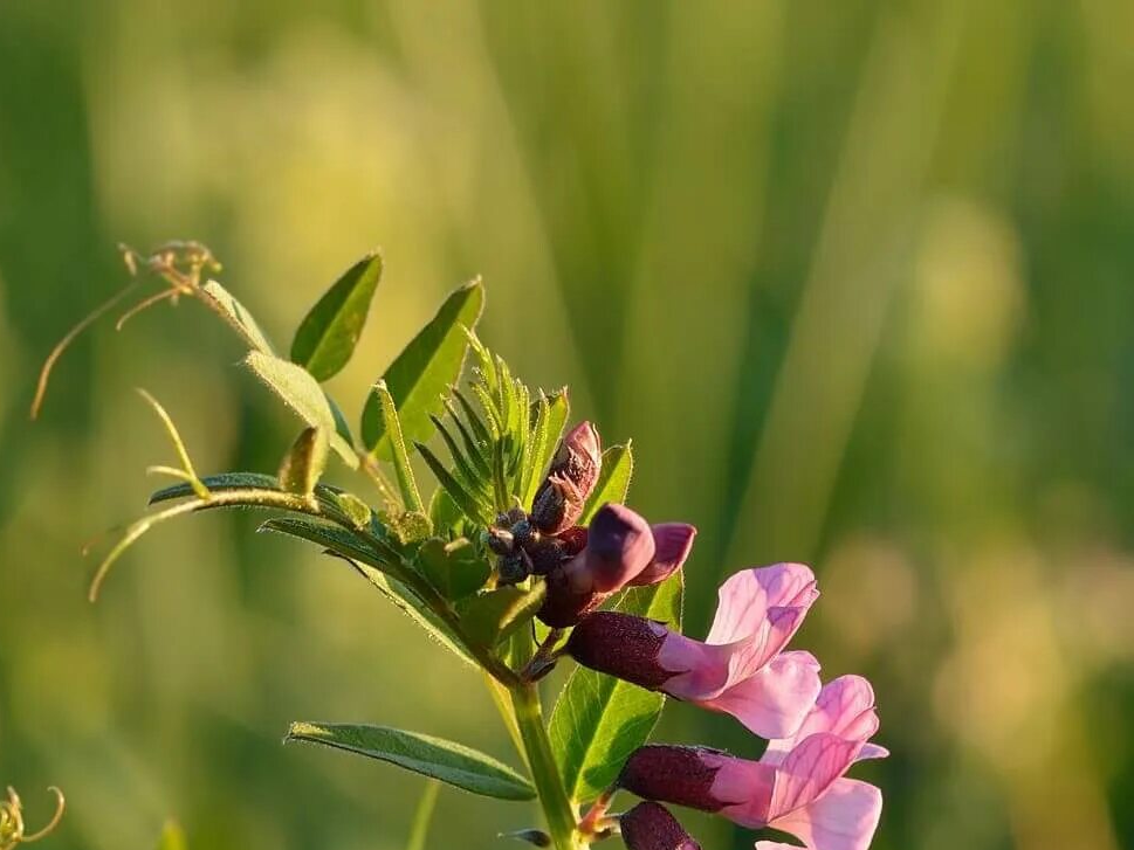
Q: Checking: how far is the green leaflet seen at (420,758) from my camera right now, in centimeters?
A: 16.2 cm.
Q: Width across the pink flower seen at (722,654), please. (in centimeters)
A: 0.7 cm.
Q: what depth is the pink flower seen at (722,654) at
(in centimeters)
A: 16.3 cm.
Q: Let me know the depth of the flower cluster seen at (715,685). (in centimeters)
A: 16.4 cm.
